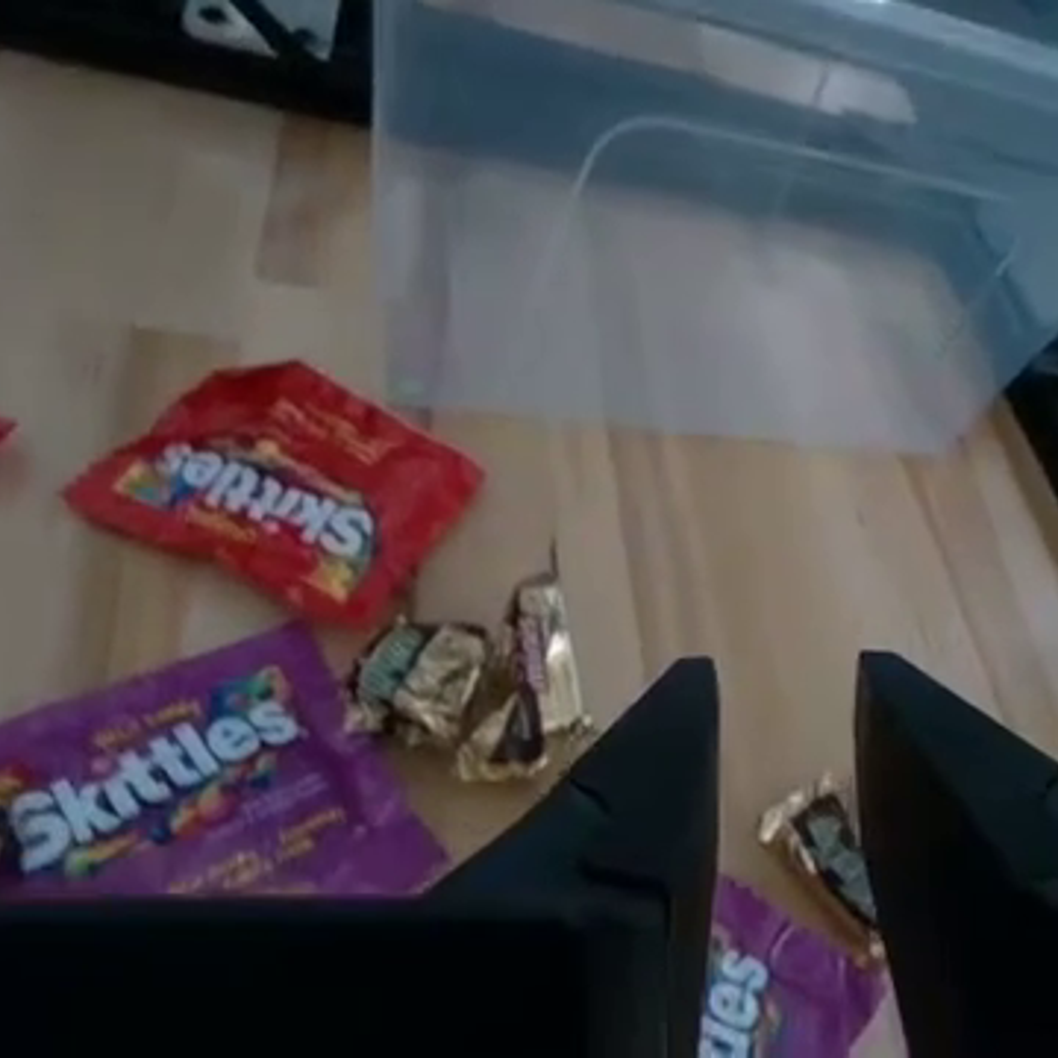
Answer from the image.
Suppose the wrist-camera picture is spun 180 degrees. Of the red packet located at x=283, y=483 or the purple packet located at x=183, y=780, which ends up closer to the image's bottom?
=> The red packet
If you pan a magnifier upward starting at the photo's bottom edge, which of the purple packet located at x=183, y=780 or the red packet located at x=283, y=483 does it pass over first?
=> The purple packet
